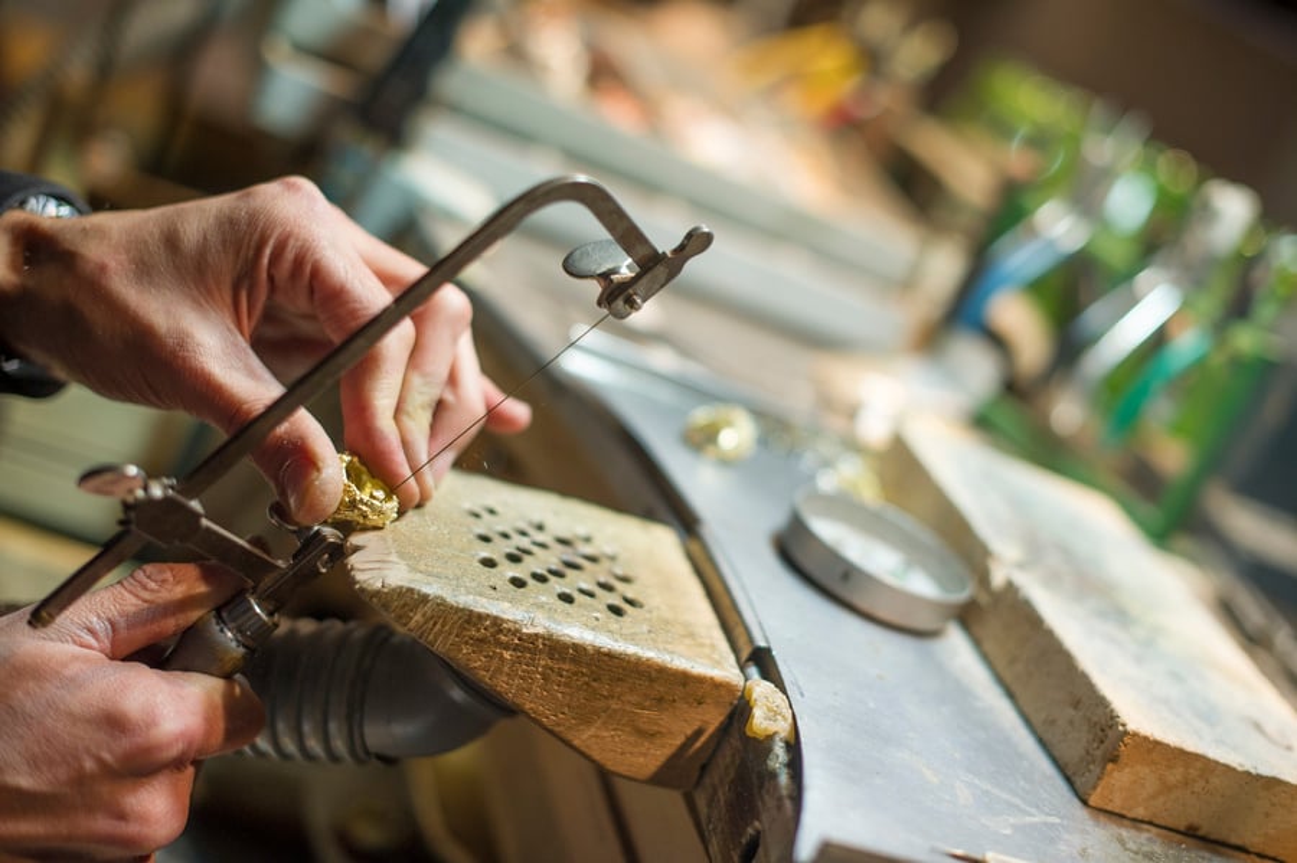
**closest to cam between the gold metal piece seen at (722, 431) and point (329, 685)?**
point (329, 685)

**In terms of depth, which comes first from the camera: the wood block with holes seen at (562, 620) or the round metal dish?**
wood block with holes

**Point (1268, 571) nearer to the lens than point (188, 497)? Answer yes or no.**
No.

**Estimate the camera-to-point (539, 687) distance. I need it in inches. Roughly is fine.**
18

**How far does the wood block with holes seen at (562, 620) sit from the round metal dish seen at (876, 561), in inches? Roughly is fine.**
6

